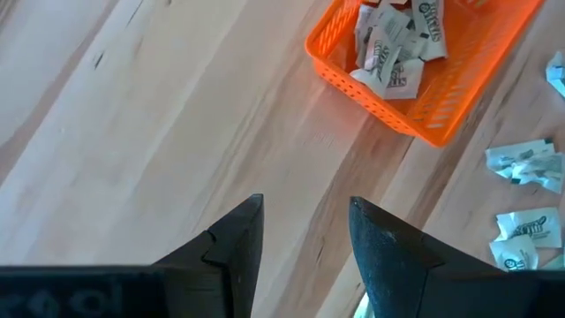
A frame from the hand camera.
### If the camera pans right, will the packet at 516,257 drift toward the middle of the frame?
Yes

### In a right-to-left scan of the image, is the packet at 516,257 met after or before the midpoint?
Before

